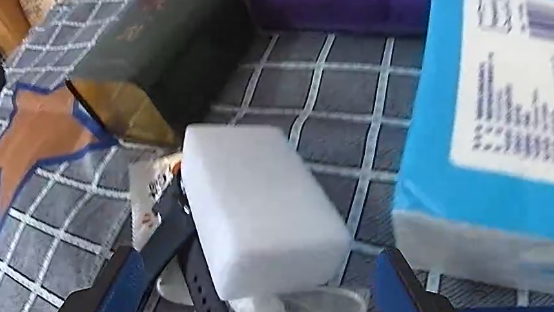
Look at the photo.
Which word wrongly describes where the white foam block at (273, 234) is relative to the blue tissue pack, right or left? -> right
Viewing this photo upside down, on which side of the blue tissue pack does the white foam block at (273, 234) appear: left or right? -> right
